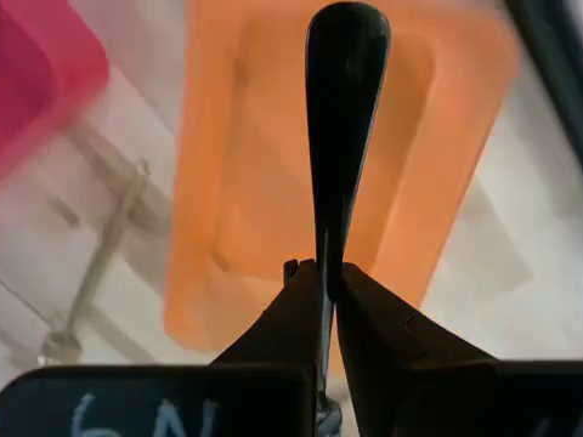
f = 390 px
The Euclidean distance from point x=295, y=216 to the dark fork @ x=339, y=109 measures 16.8 centimetres.
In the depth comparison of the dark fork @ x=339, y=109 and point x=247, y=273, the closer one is the dark fork @ x=339, y=109.
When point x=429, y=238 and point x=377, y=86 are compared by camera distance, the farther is point x=429, y=238.
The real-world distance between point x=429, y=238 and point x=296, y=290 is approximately 18.8 centimetres.
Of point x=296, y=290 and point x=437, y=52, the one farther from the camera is point x=437, y=52.
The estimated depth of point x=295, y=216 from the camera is 25.2 centimetres.
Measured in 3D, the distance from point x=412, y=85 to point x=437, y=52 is 2.1 centimetres.
